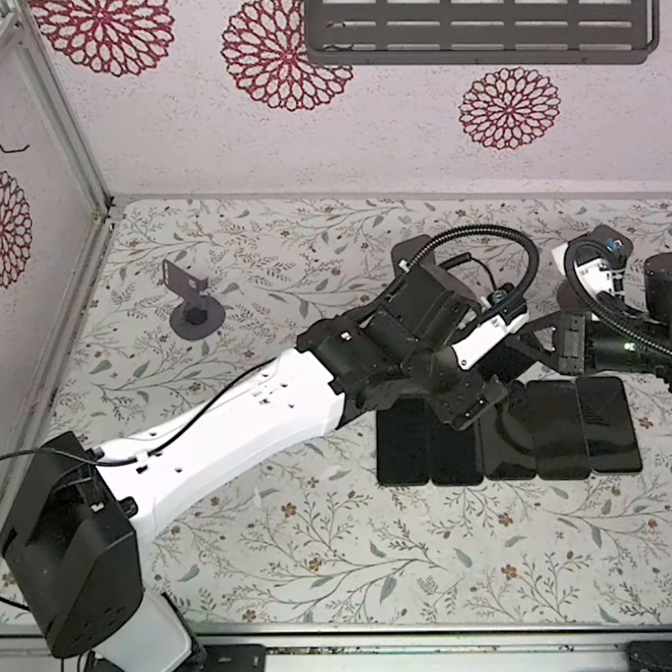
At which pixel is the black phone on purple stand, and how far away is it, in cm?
(403, 446), 92.5 cm
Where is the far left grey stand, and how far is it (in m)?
(199, 315), 1.064 m
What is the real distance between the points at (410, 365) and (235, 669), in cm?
42.7
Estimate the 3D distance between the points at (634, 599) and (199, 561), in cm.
53.0
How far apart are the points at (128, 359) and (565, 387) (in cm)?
65.2
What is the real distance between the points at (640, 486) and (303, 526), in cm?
44.6
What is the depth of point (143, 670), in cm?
60.5
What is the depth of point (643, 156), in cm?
123.5
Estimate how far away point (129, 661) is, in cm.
58.2
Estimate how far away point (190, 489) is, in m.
0.470
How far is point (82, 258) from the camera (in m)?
1.219
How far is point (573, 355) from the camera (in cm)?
68.0
